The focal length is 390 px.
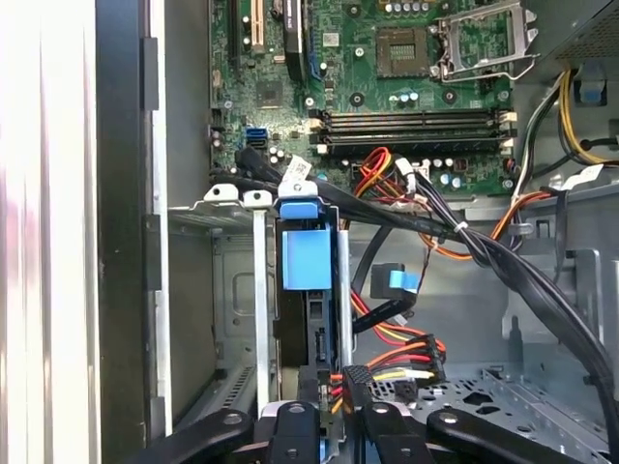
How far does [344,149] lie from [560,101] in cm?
16.8

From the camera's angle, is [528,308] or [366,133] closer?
[528,308]

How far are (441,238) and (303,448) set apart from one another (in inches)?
7.95

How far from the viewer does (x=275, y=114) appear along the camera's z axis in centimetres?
31.4

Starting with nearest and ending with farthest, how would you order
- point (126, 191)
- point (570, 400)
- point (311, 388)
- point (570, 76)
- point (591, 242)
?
point (311, 388) < point (126, 191) < point (591, 242) < point (570, 400) < point (570, 76)

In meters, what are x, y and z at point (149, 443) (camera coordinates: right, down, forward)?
(-0.064, 0.085, 0.155)

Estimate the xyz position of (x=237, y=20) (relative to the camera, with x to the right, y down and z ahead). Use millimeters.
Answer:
(-56, -175, 309)

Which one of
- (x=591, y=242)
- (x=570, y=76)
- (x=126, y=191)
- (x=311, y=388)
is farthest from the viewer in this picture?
(x=570, y=76)

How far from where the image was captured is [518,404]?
248mm

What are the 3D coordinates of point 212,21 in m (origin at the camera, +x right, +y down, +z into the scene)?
(-0.080, -0.180, 0.319)

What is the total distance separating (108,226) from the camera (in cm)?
15.6

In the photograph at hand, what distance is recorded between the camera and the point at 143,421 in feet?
0.50

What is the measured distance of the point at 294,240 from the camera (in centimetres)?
17.0

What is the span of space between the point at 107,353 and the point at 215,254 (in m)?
0.17

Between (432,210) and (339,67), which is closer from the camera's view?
(432,210)

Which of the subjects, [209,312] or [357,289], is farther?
[209,312]

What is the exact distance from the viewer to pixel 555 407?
25.0 cm

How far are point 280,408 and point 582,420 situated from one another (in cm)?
22.1

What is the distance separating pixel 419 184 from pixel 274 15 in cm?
18.4

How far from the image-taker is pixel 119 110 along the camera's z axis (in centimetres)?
15.7

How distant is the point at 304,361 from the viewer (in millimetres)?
173

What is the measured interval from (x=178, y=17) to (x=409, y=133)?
0.607 ft

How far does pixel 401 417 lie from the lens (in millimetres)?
109
